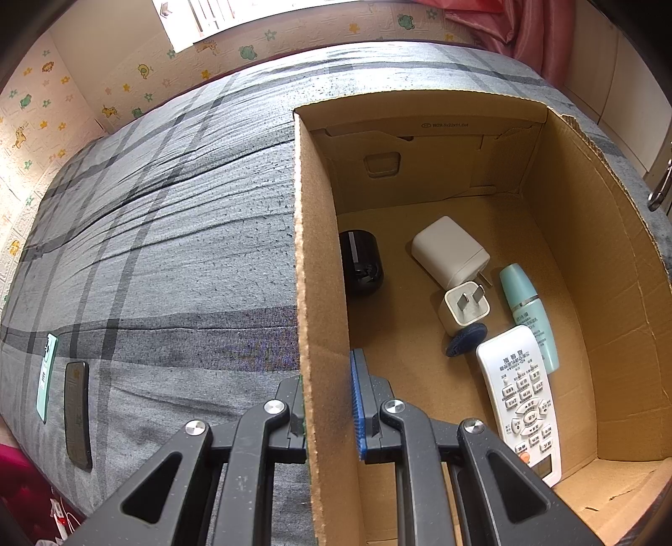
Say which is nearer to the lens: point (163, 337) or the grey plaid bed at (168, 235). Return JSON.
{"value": "point (163, 337)"}
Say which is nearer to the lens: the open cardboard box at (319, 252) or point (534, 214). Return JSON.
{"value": "open cardboard box at (319, 252)"}
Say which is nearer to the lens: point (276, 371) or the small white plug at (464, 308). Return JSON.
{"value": "small white plug at (464, 308)"}
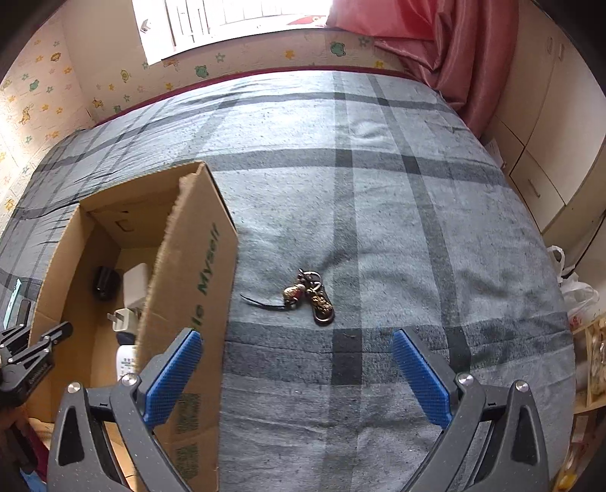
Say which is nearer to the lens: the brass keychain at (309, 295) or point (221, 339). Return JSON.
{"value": "point (221, 339)"}
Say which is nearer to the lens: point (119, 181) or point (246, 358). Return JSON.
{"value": "point (246, 358)"}
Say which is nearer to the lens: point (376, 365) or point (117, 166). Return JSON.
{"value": "point (376, 365)"}
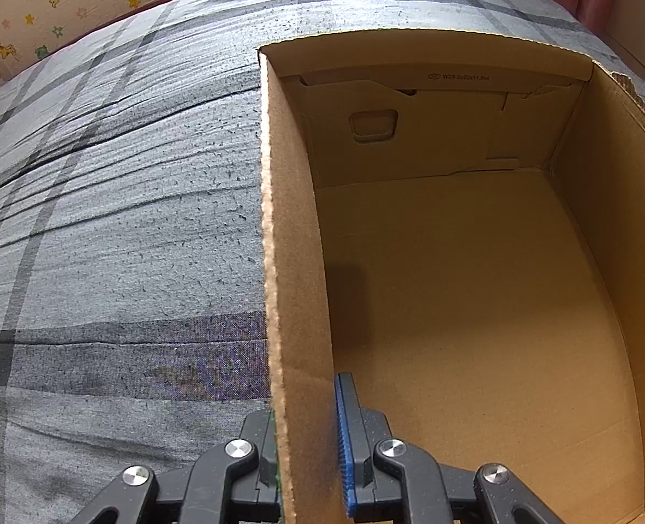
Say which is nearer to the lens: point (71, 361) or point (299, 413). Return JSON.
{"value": "point (299, 413)"}
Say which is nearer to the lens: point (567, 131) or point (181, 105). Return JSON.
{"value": "point (567, 131)"}
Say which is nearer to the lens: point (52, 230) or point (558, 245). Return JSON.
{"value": "point (558, 245)"}
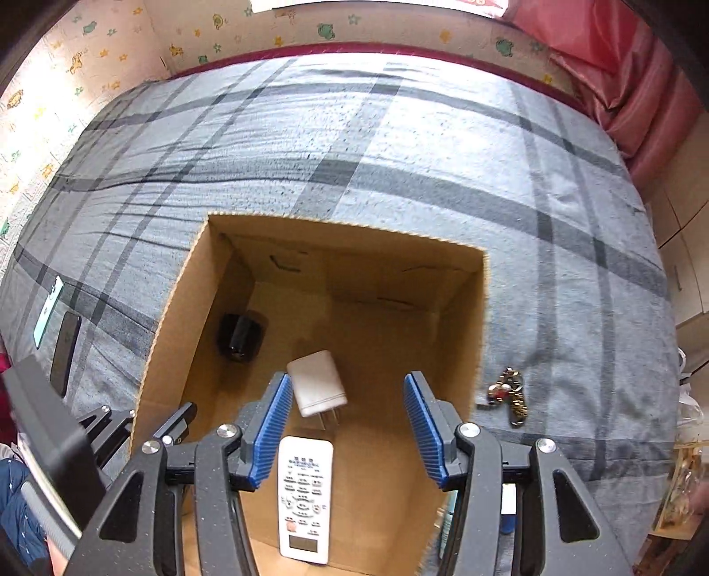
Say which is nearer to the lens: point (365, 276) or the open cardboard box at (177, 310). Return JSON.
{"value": "open cardboard box at (177, 310)"}
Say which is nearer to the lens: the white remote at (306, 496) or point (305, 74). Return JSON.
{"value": "white remote at (306, 496)"}
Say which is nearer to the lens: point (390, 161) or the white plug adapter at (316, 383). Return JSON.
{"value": "white plug adapter at (316, 383)"}
